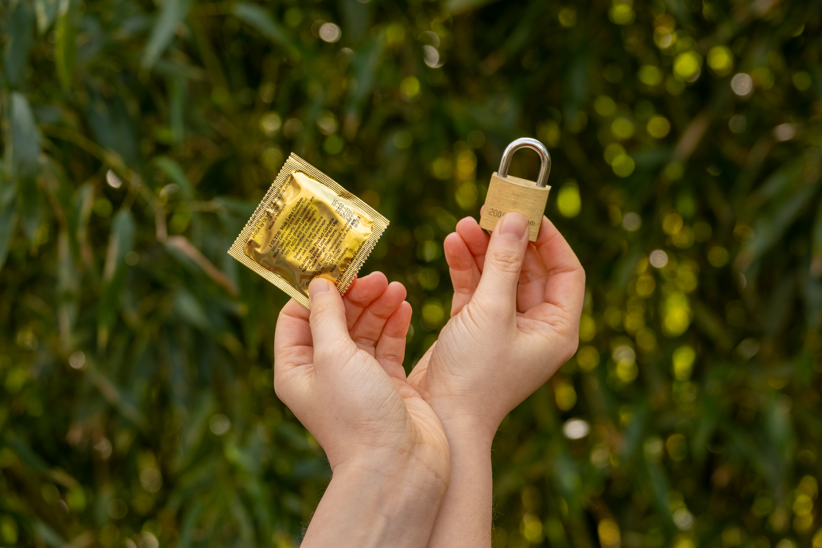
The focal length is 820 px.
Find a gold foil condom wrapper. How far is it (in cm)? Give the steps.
Position in the image: (307, 231)
Endpoints: (229, 250), (384, 217)
Size in pixels = sqrt((384 - 229)^2 + (250 - 217)^2) = 158 px
True size: about 7.5 cm
Distance = focal length * true size / size in pixels = 820 * 7.5 / 158 = 38.9 cm
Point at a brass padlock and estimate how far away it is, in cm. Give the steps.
Position in the image: (518, 190)
Endpoints: (492, 229), (538, 140)
Size in pixels = sqrt((538 - 492)^2 + (229 - 140)^2) = 100 px
True size: about 4.7 cm
Distance = focal length * true size / size in pixels = 820 * 4.7 / 100 = 38.5 cm
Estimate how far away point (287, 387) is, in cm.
40.2
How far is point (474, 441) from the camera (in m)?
0.404
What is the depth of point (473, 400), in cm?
40.7
